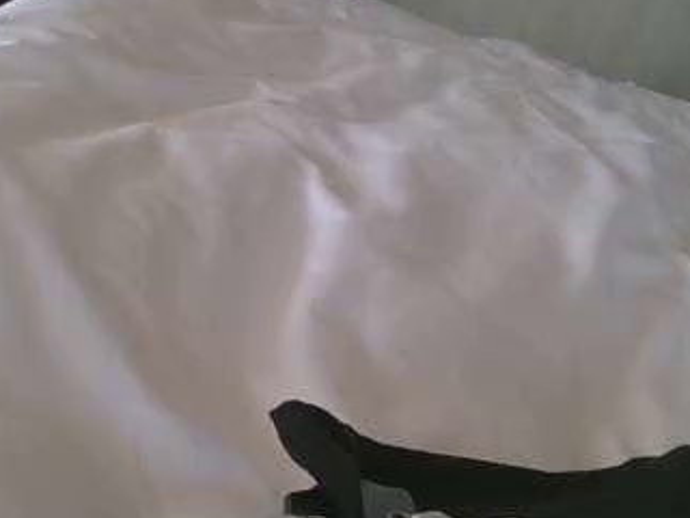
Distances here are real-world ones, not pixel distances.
- How far would I have to move to get from pixel [658, 361] to pixel [499, 460] in a straight line?
- 0.155 m
- which one is more distant pixel [499, 460] or pixel [658, 361]
- Pixel [658, 361]
- Between pixel [277, 316] and pixel [507, 57], what's closest to the camera?
- Pixel [277, 316]
